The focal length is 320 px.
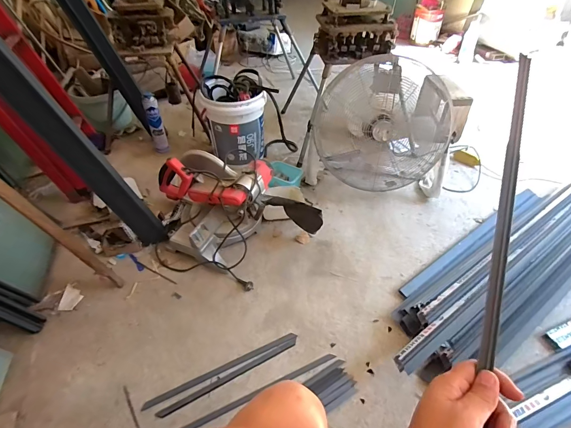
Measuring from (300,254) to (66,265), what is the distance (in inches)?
35.57

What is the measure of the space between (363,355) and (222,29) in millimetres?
1858

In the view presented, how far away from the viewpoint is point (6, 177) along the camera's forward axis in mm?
1409

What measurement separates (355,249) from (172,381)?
0.767m

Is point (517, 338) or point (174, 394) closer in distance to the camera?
point (174, 394)

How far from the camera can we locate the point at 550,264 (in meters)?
1.126

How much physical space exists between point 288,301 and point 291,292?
37 mm

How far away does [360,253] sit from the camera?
1.234m

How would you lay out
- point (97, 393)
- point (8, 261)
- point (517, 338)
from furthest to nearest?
point (8, 261), point (517, 338), point (97, 393)

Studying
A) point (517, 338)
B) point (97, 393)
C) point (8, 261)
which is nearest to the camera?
point (97, 393)

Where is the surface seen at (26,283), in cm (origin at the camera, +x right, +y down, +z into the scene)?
(-108.2, 29.2, 133.5)

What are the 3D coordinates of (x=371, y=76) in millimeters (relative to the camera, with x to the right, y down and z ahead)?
(365, -581, 1348)

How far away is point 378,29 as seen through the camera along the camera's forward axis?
148.1cm

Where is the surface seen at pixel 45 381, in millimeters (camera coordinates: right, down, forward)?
(-703, 492, 935)

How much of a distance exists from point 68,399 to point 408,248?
1.216m

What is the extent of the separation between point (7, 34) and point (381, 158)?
1615 mm

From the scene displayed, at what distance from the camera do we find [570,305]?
106.6 centimetres

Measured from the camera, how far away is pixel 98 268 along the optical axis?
1.020 m

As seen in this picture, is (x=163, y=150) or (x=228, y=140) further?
(x=163, y=150)

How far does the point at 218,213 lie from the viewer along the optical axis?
47.69 inches

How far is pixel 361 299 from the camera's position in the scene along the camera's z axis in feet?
3.620

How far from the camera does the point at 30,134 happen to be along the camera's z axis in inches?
45.79
